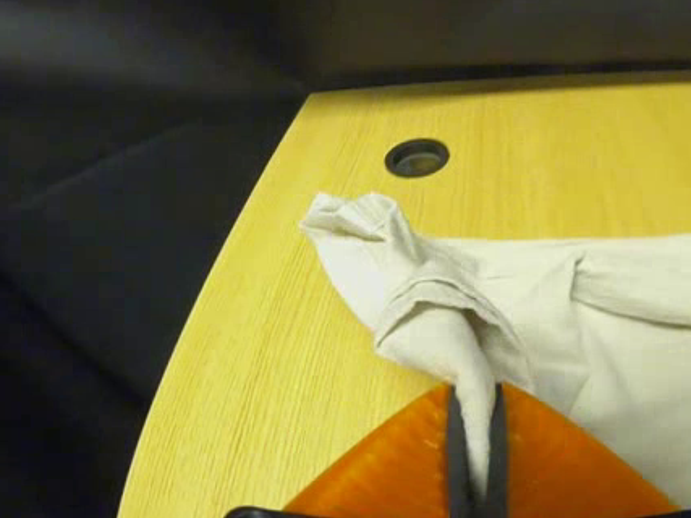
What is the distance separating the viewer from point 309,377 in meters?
0.30

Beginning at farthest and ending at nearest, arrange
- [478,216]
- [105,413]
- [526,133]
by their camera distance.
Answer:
1. [105,413]
2. [526,133]
3. [478,216]

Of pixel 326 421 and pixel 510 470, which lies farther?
pixel 326 421

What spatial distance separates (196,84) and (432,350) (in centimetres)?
42.6

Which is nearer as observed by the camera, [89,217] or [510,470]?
[510,470]

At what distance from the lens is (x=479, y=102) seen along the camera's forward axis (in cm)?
45.0

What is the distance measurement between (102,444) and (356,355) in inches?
23.14

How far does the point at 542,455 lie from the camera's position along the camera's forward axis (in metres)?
0.10

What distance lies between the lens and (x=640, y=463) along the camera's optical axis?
0.620ft

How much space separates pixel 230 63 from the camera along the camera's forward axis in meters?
0.46

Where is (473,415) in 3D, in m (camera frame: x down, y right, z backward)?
(0.046, 0.030, -0.125)

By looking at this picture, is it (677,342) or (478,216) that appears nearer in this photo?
(677,342)

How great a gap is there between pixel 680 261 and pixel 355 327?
0.649 ft

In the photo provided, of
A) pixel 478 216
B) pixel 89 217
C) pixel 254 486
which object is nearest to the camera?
pixel 254 486

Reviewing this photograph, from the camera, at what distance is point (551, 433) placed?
112 millimetres

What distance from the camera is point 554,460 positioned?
101 mm

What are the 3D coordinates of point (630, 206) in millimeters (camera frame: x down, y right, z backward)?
(-37, 194, -315)

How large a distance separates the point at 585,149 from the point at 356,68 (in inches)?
9.22

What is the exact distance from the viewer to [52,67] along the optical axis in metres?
0.43

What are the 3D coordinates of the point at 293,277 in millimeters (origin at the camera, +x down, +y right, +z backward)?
(15, -36, -357)

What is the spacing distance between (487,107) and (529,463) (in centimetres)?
41.0

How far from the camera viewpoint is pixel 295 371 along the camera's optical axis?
0.988ft

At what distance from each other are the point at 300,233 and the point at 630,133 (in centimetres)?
28.3
